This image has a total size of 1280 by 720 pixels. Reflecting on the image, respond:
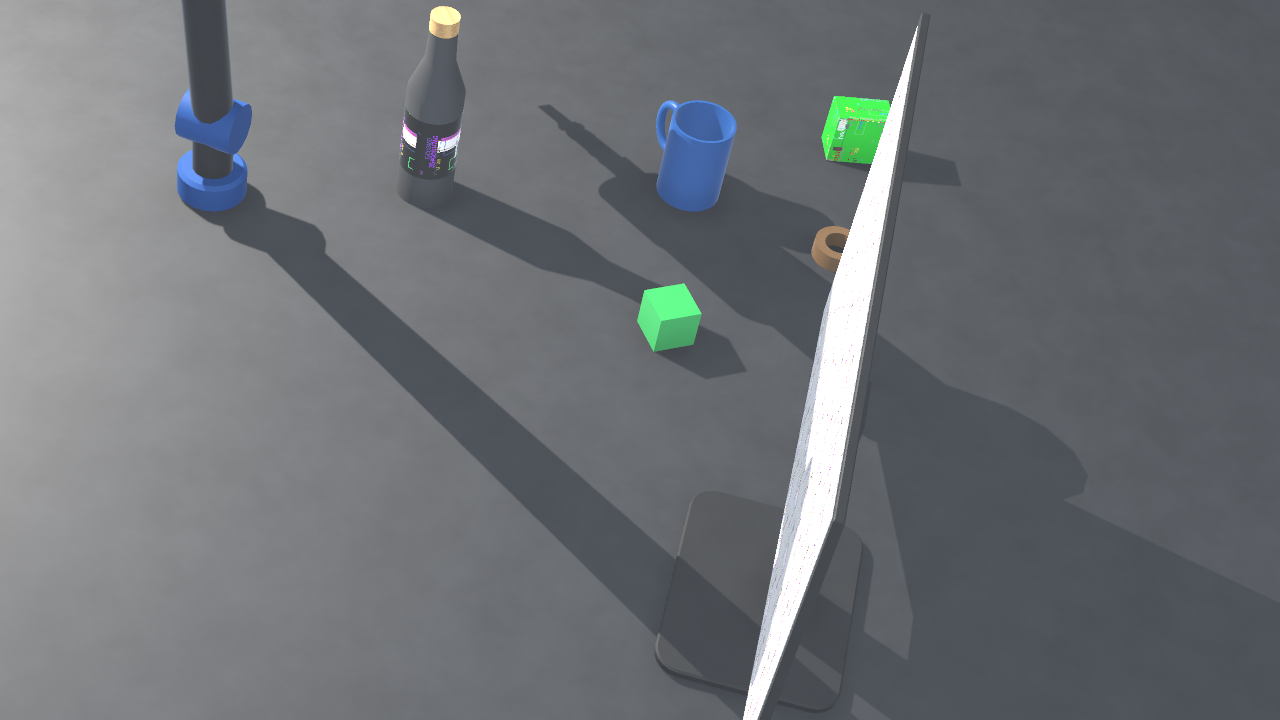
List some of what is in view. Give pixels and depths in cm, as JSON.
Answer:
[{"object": "monitor", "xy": [817, 498], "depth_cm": 149.9}, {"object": "box", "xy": [854, 129], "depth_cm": 230.3}]

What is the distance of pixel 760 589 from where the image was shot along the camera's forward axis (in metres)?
1.870

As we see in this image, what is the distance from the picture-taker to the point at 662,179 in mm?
2228

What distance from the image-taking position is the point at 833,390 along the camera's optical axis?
5.305 feet

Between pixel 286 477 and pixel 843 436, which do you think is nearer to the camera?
pixel 843 436

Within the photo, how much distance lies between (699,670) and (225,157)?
731 mm

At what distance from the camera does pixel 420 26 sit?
7.806ft

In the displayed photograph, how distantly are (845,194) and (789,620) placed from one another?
0.925 metres

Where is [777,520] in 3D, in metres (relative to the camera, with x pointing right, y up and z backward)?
(0.130, -0.152, -1.931)

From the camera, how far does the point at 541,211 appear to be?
2.192 m

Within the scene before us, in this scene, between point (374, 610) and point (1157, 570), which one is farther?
point (1157, 570)

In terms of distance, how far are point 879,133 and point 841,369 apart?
77.3 cm

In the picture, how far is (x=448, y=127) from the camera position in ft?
6.864

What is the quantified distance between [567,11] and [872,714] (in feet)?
3.337

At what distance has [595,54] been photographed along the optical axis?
2399 millimetres

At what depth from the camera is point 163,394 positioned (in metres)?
1.924

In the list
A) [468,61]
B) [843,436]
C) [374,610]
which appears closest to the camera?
[843,436]

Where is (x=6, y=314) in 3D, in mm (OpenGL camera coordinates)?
(-610, 44, -1960)
